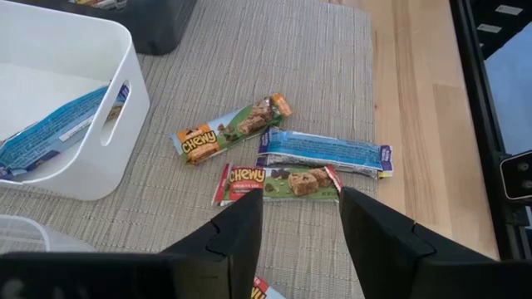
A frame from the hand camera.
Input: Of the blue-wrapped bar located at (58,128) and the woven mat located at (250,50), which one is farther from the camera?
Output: The woven mat lies farther out.
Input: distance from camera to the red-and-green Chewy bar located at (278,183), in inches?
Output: 9.3 in, roughly.
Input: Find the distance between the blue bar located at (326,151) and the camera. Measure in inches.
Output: Maybe 9.9 in.
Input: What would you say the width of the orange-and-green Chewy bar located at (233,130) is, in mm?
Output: Around 28 mm across.
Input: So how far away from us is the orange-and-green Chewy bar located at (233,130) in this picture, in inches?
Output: 10.0 in or so.
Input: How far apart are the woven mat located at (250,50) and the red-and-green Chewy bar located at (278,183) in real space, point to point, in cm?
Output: Approximately 17.4 cm.
